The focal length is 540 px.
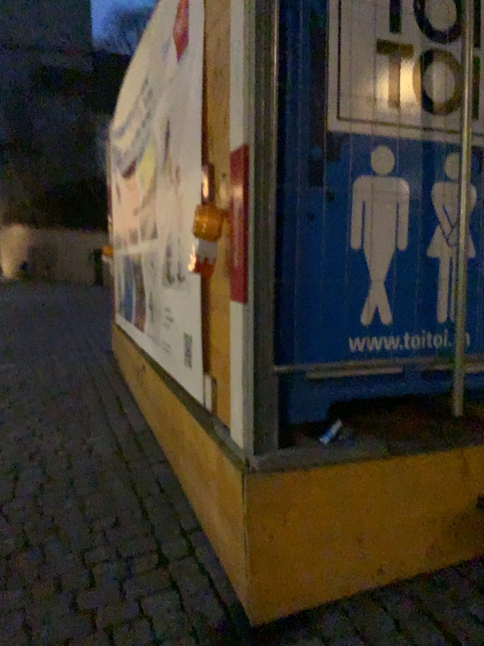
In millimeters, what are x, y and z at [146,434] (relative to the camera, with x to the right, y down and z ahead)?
(-620, 772, 3518)

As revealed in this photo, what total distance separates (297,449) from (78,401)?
9.87ft

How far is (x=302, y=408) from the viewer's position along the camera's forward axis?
1.96 m

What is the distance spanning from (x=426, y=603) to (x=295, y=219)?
4.49 feet

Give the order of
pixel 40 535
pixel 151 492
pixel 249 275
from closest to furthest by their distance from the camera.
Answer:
pixel 249 275
pixel 40 535
pixel 151 492

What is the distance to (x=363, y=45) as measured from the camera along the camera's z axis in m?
1.86

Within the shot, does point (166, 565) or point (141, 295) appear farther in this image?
point (141, 295)

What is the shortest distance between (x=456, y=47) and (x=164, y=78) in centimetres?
160

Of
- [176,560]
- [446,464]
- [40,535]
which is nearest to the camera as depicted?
[446,464]

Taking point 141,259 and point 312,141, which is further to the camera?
point 141,259

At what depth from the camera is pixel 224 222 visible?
1904mm

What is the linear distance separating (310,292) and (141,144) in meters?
2.41

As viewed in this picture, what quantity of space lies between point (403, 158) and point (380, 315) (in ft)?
1.89

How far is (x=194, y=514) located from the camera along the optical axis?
2445mm

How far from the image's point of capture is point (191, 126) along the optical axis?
2395 millimetres

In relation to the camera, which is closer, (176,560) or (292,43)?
(292,43)

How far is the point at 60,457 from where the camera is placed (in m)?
3.21

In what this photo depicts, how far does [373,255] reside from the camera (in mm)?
1953

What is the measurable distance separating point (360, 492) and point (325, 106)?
1.32m

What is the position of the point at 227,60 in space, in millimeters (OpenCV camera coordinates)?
(-52, -943, 1989)

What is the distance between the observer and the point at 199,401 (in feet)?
7.52

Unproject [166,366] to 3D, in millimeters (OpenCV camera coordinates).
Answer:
(-417, 280, 3010)

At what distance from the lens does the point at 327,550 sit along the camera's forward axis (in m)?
1.83
